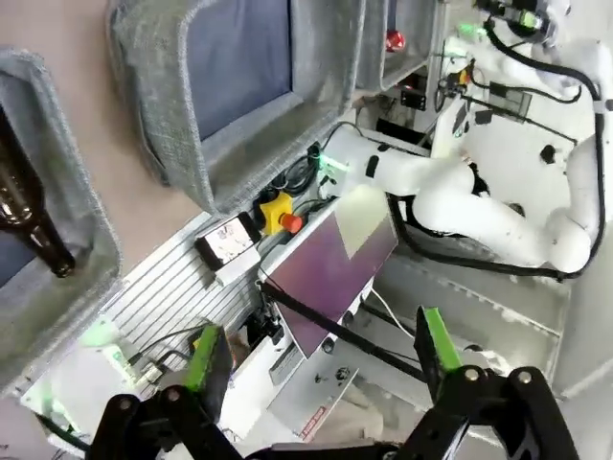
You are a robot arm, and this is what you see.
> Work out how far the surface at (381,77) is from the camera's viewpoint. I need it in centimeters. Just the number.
51.9
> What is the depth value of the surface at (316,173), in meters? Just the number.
0.893
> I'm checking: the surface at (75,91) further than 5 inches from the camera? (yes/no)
Yes
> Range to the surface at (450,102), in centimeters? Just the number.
171.0
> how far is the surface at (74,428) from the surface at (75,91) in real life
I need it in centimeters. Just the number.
55.1
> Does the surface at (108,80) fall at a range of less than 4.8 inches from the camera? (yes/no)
No
